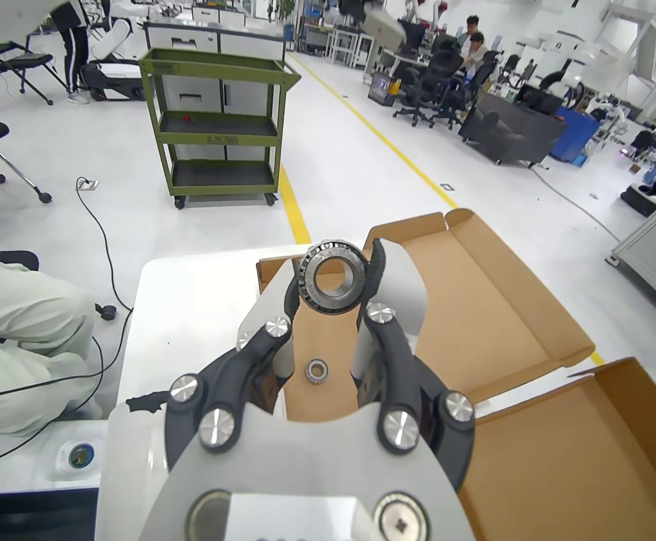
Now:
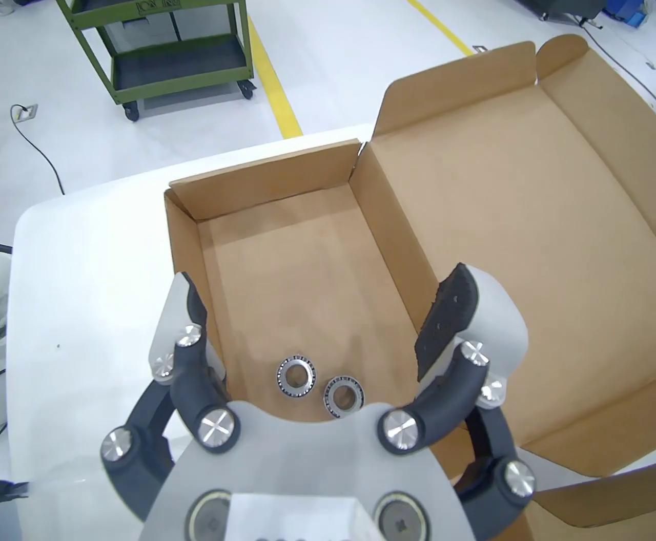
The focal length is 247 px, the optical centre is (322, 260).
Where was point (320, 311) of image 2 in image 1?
[330, 338]
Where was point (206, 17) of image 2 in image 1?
[249, 149]
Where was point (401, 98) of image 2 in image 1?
[375, 235]
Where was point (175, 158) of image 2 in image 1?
[206, 240]
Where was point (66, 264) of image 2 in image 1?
[177, 297]
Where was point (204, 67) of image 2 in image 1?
[243, 181]
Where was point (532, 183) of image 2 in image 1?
[442, 277]
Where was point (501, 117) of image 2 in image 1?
[428, 245]
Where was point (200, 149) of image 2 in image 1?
[228, 237]
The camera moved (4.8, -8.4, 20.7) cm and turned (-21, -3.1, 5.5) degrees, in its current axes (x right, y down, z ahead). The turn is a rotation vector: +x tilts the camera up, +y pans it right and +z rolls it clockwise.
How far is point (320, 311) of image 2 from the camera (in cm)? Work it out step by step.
Same point in image 1: (330, 338)
Lens distortion: small
With the camera's turn undone = (330, 338) rotated by (21, 3.1, -5.5) degrees = (346, 244)
Shift in y = 244 − 311 = -67 px
Pixels from centre = 244 − 260 = -16 px
Depth = (focal length × move down − pixels from centre × move ahead) ÷ shift = (247 × (-8.4) − (-16) × 20.7) ÷ (-67) = (-2074.8 − (-331.2)) ÷ (-67) = -1743.6 ÷ (-67) = 26.0 cm
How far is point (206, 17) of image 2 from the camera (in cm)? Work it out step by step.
Same point in image 1: (249, 149)
Lens distortion: too large to triangulate
Estimated depth ≈ 108.7 cm
